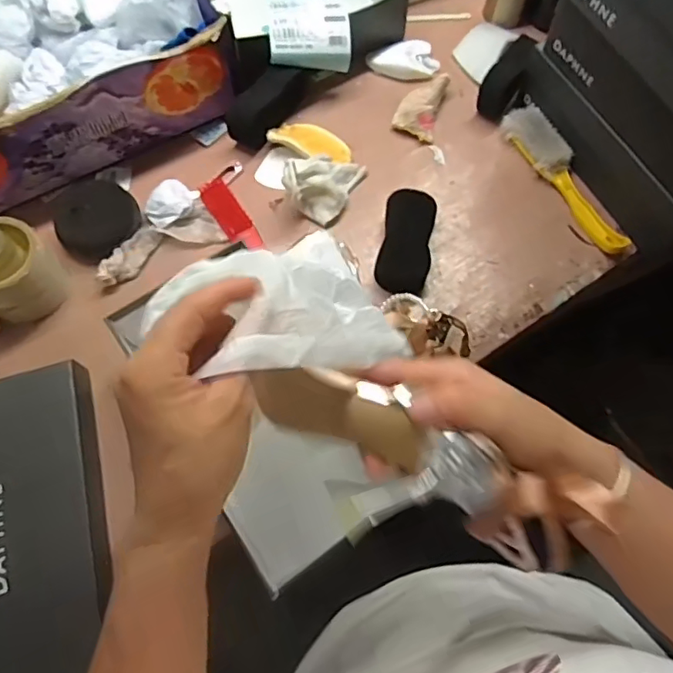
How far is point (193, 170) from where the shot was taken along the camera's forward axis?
0.71 m

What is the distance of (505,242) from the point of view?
68.0cm

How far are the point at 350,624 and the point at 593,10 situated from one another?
631 mm

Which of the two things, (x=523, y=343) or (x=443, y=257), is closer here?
(x=443, y=257)

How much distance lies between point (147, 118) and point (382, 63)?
0.33 meters

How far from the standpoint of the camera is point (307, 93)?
2.446 ft

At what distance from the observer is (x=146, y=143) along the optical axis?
2.292 feet

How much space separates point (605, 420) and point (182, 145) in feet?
2.50

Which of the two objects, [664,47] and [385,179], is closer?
[664,47]

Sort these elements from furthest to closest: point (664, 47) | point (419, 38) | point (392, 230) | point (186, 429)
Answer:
point (419, 38)
point (392, 230)
point (664, 47)
point (186, 429)

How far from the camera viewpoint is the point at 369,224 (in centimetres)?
68.4

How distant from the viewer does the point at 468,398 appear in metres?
0.31

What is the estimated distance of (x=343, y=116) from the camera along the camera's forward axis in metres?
0.74

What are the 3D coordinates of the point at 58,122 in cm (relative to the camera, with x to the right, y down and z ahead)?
(-30.1, -23.8, 60.0)

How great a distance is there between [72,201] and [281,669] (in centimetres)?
53.4

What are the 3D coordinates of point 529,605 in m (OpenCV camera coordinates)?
(0.153, 0.205, 0.448)

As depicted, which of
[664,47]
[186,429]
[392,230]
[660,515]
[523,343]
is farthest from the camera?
[523,343]

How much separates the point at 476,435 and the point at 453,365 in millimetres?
48

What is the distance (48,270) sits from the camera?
1.987ft

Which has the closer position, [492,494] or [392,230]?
[492,494]

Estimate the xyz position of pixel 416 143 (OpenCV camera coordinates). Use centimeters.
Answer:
(11.0, -26.5, 72.2)

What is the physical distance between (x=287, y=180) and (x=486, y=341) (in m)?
0.29

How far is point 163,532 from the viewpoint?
27.8 cm
